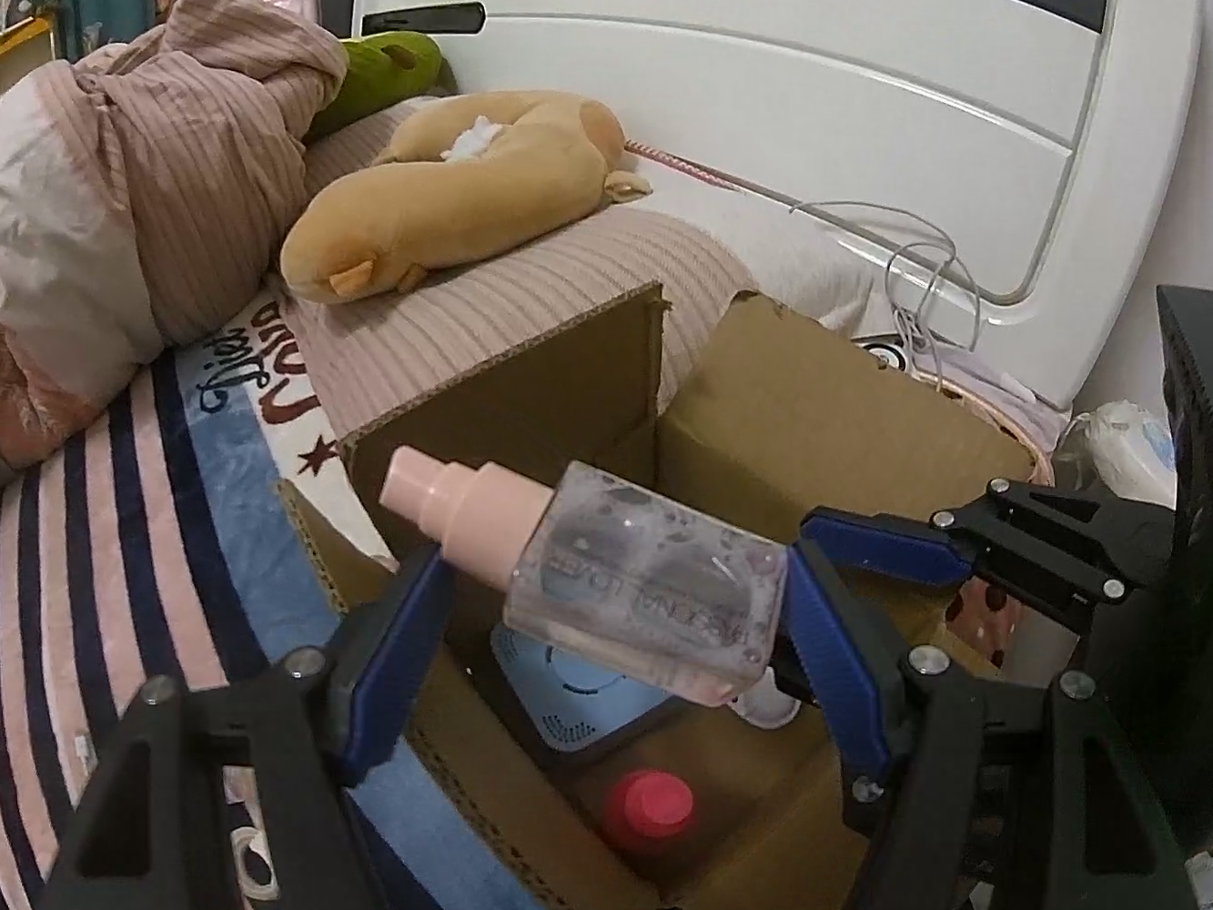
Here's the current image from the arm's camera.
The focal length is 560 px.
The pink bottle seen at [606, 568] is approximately 36 mm in width.
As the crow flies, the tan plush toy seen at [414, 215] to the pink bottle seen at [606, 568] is 354 mm.
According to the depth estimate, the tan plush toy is 376 mm from the camera.
